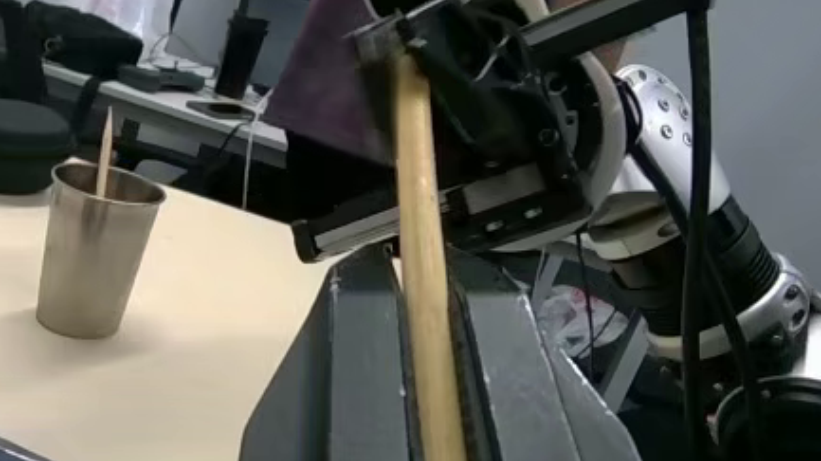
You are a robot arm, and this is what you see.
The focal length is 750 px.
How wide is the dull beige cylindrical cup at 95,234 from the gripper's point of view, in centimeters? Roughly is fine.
5 cm
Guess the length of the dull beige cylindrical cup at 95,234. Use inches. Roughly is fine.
4 in
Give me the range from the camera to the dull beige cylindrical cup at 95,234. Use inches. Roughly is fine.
16 in
